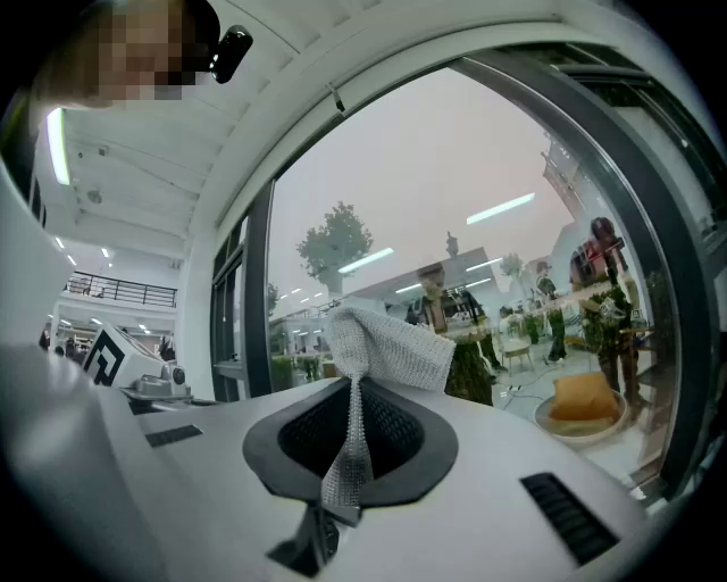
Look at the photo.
How far back from the lens is point 227,265?
Approximately 1.111 m

Quick one: depth of point 264,279?
Approximately 0.945 m

What is the direct line distance between point 264,279 and point 217,315?
Approximately 0.815 m

Straight-line distance, point 244,293 to point 273,180?
Approximately 0.986 m

Point 244,293 closer than point 217,315? (Y/N)
Y

What distance is point 249,323 from the camera at?
Approximately 0.795 m

whats closer to the camera point 214,269 or point 273,180
Point 273,180

